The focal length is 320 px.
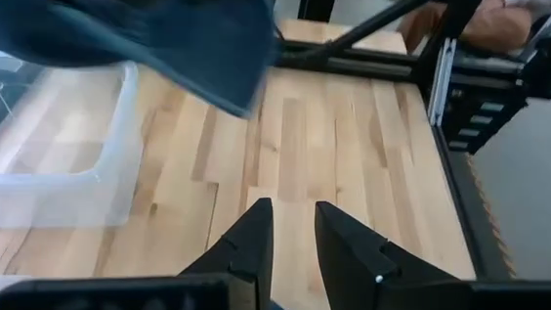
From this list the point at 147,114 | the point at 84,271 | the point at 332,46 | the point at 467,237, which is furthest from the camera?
the point at 332,46

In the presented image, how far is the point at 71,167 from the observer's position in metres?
0.451

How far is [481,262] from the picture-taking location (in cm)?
42.9

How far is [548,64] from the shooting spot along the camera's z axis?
0.623 metres

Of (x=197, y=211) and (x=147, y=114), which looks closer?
(x=197, y=211)

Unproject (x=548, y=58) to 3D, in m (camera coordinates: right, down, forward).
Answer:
(0.528, -0.187, 0.620)

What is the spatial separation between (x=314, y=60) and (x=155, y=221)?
1.365ft

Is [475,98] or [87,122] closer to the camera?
[87,122]

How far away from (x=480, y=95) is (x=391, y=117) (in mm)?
220

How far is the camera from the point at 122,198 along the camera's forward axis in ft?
1.423

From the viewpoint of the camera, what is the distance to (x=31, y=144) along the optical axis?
467 mm

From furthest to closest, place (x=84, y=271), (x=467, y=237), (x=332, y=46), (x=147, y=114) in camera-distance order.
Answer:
(x=332, y=46), (x=147, y=114), (x=467, y=237), (x=84, y=271)

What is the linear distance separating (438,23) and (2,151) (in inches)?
28.76

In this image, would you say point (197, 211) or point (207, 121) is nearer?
point (197, 211)

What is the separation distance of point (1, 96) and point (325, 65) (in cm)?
56.2

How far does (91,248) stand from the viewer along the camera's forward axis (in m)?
0.388

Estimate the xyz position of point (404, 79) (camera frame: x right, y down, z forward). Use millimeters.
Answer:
(258, -150, 637)

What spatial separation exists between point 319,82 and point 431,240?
336 millimetres

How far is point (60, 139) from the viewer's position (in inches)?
18.82

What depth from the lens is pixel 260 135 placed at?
523 millimetres

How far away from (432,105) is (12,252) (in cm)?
67.7

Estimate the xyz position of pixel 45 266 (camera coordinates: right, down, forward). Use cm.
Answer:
(-27.8, 13.4, 37.0)

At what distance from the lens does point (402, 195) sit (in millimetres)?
482
